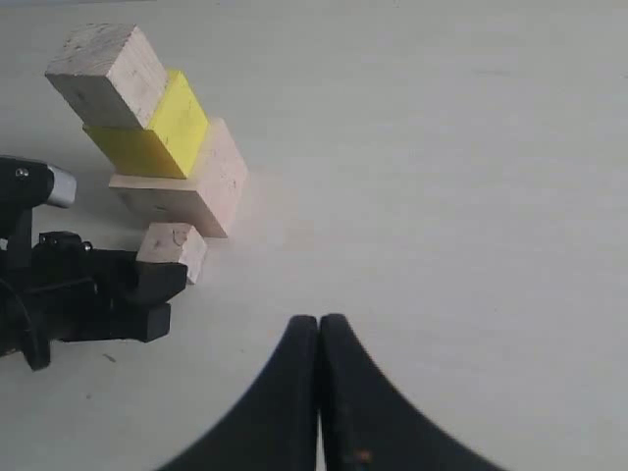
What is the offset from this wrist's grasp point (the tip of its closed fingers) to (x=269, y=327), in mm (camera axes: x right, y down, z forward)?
(-37, 57, 276)

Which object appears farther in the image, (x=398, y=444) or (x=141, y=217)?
(x=141, y=217)

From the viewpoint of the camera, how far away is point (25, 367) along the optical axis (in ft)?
1.39

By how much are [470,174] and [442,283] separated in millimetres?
109

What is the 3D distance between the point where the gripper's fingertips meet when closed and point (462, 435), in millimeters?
256

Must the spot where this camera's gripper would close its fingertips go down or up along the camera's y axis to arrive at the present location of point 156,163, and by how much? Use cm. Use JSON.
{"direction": "up", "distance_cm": 7.5}

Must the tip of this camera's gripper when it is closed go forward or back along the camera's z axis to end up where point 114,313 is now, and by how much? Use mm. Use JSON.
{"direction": "forward", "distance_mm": 208}

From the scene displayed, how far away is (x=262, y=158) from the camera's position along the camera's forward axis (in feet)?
1.61

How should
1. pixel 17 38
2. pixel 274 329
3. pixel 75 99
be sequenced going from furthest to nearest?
pixel 17 38 → pixel 274 329 → pixel 75 99

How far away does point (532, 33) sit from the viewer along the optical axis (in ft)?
1.67

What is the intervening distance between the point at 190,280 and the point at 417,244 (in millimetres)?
198

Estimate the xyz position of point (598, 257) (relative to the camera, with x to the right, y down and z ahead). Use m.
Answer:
(0.217, 0.031, 0.371)

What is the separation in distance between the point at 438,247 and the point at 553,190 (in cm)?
10.9

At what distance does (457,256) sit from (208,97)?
334 millimetres

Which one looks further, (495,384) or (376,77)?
(376,77)

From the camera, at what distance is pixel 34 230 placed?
0.50m

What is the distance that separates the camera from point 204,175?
394 millimetres

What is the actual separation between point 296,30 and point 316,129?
0.16 meters

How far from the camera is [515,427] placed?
1.062ft

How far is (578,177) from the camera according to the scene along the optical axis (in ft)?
1.34

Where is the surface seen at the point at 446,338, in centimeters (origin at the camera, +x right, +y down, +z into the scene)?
(10.0, 9.1, 36.2)

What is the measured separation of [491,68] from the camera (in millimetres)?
494

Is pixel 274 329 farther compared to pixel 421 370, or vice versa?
pixel 274 329

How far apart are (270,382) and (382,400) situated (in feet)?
0.07

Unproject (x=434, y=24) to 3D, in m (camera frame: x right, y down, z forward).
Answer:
(0.136, -0.215, 0.545)

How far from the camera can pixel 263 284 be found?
1.370ft

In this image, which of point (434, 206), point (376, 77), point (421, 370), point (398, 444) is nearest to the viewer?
point (398, 444)
